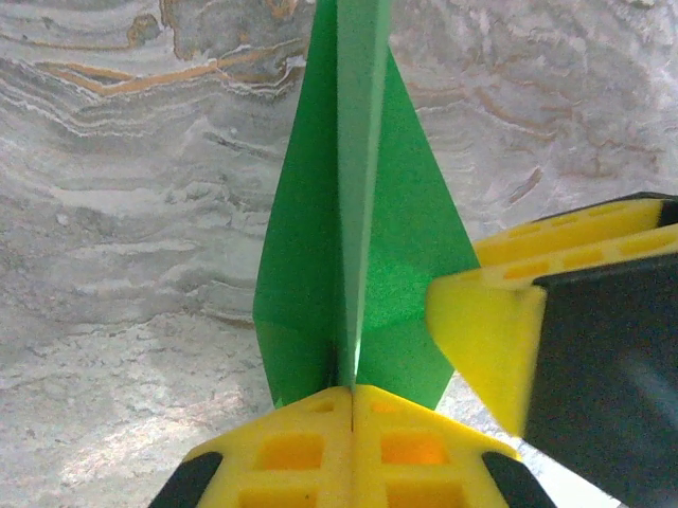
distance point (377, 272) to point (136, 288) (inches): 2.8
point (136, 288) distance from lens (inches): 4.7
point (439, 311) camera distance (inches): 4.2
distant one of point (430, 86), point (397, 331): point (430, 86)
